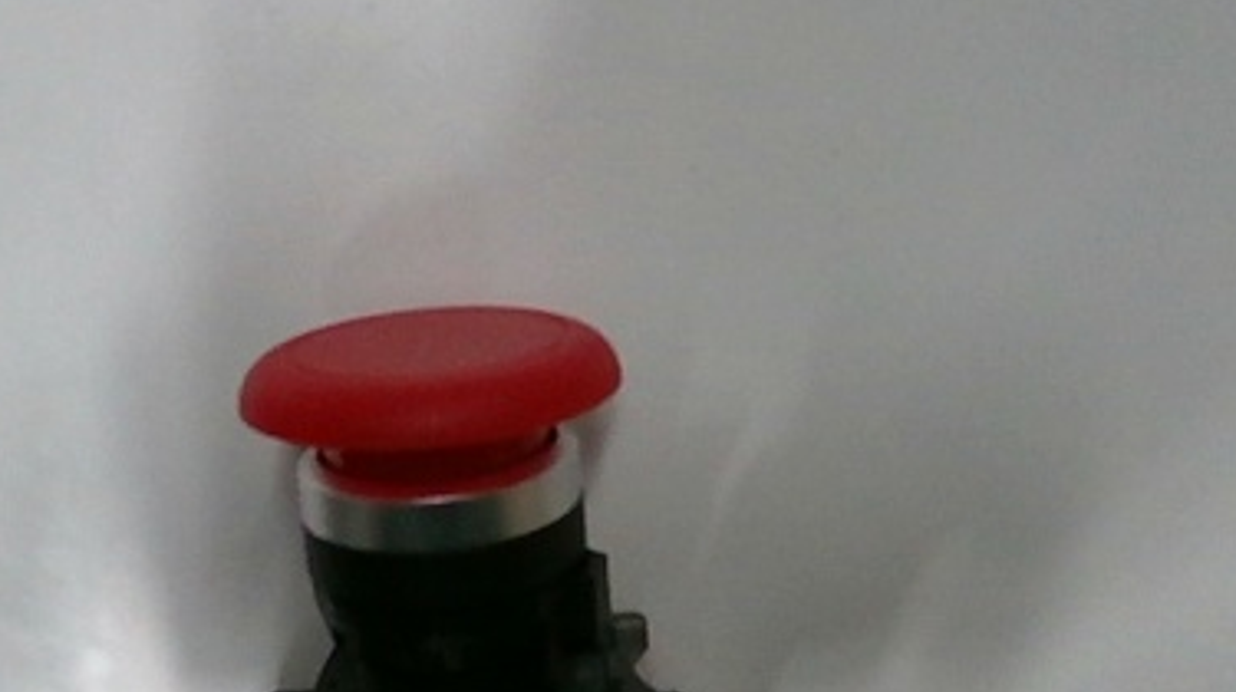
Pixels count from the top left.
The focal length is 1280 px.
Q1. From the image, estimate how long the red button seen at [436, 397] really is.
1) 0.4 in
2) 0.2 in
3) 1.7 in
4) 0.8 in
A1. 3

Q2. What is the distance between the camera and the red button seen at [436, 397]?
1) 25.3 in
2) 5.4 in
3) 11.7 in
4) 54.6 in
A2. 2

